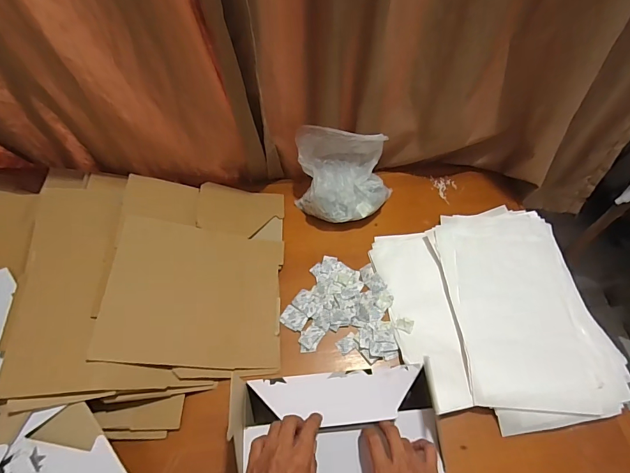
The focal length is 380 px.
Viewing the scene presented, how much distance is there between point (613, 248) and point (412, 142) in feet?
4.183

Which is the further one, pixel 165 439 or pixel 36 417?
pixel 165 439

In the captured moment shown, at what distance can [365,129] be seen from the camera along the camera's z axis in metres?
0.828

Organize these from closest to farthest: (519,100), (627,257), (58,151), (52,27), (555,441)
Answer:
(52,27)
(555,441)
(519,100)
(58,151)
(627,257)

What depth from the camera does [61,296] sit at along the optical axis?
0.645 m

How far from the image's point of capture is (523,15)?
0.640m

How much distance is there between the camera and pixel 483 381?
64.6cm

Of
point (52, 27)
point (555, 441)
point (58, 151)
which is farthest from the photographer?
point (58, 151)

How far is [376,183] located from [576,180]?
0.539 meters

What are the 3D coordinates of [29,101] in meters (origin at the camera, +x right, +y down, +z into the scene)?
(-0.495, -0.235, 0.683)

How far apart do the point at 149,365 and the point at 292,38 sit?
0.618m

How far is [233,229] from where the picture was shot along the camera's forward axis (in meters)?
0.831

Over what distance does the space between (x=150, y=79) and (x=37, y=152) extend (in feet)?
1.201

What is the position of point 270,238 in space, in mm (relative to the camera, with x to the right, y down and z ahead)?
(-95, 5, 834)

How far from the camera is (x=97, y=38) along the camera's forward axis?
582 mm

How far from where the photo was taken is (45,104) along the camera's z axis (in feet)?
2.255

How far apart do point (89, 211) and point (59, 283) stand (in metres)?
0.156

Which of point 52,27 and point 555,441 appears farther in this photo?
point 555,441

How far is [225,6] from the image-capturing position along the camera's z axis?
53.5 cm

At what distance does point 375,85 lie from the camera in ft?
2.392

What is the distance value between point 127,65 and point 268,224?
391mm

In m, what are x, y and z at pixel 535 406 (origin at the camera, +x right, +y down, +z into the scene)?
(0.375, 0.289, 0.621)

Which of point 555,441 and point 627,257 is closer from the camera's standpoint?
point 555,441
